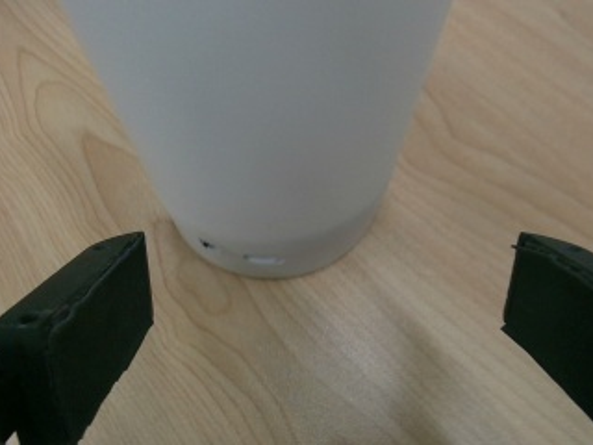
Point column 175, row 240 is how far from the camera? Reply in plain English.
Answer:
From the lens, point column 175, row 240 is about 148mm away.
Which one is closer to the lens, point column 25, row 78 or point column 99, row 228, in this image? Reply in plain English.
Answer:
In the depth comparison of point column 25, row 78 and point column 99, row 228, the closer one is point column 99, row 228.
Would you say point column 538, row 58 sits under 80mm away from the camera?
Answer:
no
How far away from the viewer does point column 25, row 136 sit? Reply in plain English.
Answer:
The camera sees point column 25, row 136 at a depth of 171mm.
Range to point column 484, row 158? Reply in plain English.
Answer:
The camera sees point column 484, row 158 at a depth of 166mm.
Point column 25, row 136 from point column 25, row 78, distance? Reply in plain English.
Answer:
Point column 25, row 136 and point column 25, row 78 are 37mm apart.
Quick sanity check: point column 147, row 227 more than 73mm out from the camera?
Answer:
yes
